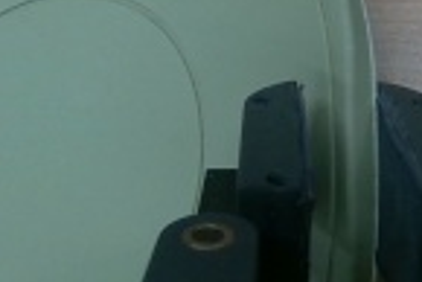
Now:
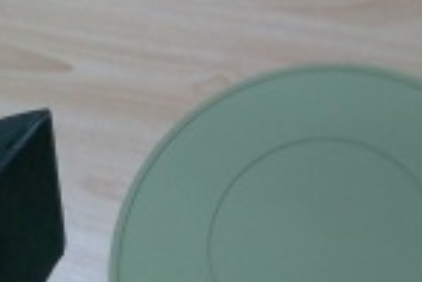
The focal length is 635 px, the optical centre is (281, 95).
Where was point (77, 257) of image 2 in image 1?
out of view
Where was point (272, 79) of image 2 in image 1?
out of view
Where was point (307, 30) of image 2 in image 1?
out of view
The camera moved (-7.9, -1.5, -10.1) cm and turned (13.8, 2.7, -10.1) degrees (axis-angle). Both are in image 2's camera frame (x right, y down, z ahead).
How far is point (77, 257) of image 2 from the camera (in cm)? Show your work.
In image 1: out of view, so can't triangulate
Depth ≈ 24.4 cm
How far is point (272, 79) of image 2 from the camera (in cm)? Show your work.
In image 1: out of view, so can't triangulate
Depth ≈ 27.6 cm
